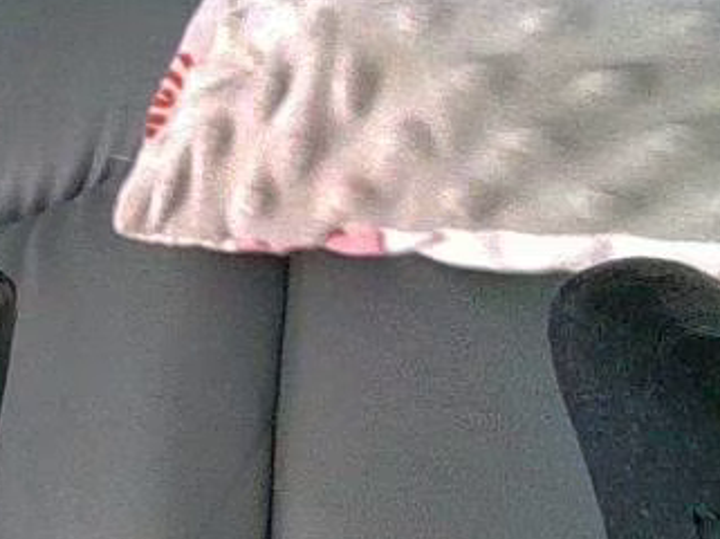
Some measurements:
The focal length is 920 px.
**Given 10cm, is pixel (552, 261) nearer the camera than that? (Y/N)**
N

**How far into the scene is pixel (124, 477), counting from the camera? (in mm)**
266mm

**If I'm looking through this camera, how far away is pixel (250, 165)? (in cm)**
24.2cm

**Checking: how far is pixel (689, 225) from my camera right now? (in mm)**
173mm

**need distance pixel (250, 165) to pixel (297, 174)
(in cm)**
1.8cm

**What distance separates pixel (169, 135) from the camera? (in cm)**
27.4cm

